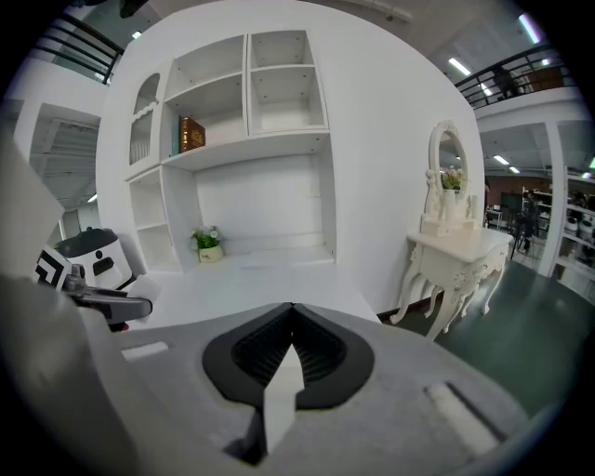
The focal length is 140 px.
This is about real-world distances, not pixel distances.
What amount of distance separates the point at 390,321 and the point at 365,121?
150.2cm

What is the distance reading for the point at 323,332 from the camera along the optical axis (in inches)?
2.70

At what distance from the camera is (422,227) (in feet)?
2.575

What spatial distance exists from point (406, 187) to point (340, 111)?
60.6 centimetres

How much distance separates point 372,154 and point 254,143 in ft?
2.083

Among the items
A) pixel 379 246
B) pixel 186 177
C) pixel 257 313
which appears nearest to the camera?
pixel 257 313

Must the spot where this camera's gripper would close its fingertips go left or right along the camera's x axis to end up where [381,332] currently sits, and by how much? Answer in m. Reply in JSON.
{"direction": "right", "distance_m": 0.053}

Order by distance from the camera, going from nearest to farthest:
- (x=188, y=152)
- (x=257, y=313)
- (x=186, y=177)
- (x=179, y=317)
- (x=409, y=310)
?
(x=257, y=313) → (x=179, y=317) → (x=188, y=152) → (x=186, y=177) → (x=409, y=310)

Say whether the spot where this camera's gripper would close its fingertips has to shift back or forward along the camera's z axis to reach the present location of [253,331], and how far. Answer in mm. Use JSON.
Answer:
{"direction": "back", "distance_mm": 41}

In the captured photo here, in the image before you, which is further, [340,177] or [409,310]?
[409,310]

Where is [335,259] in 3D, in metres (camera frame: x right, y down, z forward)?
(0.167, 0.098, 0.570)

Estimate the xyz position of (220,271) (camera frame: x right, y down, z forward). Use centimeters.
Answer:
(-33.3, 15.5, 57.6)

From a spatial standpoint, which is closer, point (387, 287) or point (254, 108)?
point (254, 108)

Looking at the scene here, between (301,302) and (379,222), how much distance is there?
70.1cm

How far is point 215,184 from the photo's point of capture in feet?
2.246

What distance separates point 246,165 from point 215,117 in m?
0.359

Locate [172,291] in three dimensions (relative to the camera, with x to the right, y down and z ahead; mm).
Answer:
(-471, 212, 417)

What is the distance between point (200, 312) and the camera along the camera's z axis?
0.329 m

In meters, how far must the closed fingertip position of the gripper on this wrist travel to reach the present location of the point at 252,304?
0.320

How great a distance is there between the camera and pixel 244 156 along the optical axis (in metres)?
0.593

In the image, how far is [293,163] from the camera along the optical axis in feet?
2.221

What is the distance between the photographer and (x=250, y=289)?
44.1cm

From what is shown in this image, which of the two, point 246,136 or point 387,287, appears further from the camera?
point 387,287

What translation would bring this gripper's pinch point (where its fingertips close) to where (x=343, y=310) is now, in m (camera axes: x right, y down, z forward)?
(0.127, 0.132, 0.208)

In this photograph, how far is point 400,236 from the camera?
31.97 inches

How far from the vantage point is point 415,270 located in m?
0.763

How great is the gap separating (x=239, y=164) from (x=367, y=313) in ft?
2.709
